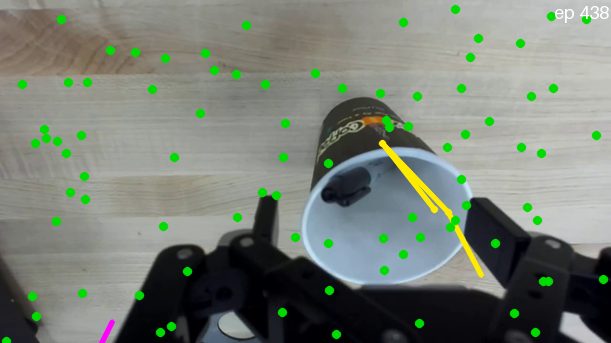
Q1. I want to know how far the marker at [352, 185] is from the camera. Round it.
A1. about 0.17 meters

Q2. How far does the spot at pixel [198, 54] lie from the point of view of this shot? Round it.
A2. about 0.24 meters

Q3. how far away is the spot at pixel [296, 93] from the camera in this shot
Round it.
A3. about 0.25 meters

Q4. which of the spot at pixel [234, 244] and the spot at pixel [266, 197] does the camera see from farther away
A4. the spot at pixel [266, 197]

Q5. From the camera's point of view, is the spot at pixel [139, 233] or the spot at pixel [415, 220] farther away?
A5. the spot at pixel [139, 233]

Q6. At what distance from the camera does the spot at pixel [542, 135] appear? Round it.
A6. about 0.27 meters

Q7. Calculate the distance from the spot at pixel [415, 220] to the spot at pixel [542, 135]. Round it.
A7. about 0.14 meters

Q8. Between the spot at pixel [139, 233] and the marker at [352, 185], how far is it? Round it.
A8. about 0.24 meters

